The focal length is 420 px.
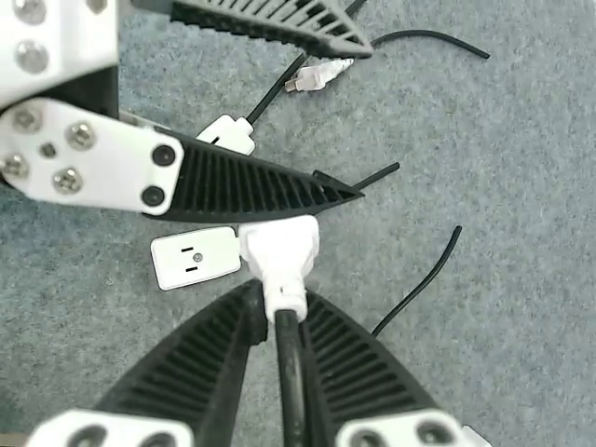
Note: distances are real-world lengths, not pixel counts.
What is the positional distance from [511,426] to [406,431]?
32.9 centimetres

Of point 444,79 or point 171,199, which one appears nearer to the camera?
point 171,199

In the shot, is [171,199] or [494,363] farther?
[494,363]

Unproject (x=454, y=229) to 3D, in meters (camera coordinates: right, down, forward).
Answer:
(0.113, 0.004, 0.322)

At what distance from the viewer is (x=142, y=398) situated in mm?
83

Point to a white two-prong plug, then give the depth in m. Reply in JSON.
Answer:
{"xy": [279, 254], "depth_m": 0.125}

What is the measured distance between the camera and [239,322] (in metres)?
0.11

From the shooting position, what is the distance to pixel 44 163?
96mm

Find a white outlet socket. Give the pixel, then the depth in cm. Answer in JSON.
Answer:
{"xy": [192, 260], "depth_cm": 24.9}

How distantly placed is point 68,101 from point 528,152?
0.34 meters

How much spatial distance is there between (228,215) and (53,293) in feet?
0.57

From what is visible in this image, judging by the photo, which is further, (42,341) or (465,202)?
(465,202)

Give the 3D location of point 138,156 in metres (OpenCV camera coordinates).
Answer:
(-0.042, -0.017, 0.106)

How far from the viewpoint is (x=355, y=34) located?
0.393ft

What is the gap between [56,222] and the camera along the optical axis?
24.2cm

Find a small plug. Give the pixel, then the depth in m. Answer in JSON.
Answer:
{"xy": [317, 75], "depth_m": 0.271}

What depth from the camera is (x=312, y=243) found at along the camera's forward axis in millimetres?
134

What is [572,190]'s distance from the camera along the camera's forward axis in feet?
1.19

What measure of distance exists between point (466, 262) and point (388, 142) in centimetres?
11.1

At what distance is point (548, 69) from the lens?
0.35m
